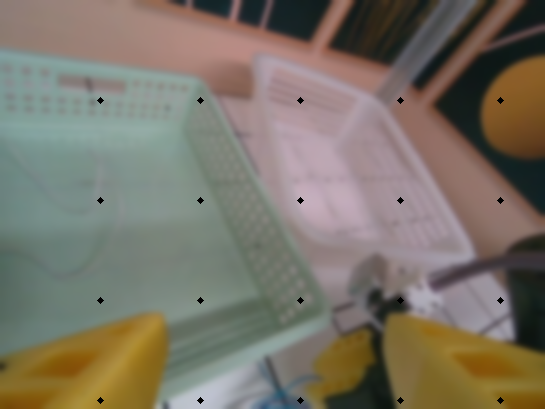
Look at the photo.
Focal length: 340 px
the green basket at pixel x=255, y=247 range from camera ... 35.7 centimetres
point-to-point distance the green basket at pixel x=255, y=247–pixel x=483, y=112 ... 57.2 centimetres
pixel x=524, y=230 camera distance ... 60.9 centimetres
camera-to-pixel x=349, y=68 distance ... 71.2 centimetres
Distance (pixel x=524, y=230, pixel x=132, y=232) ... 66.1 centimetres
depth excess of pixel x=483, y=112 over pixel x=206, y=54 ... 10.5 centimetres
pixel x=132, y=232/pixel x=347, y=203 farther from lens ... pixel x=347, y=203
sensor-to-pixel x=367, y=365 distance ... 24.5 centimetres
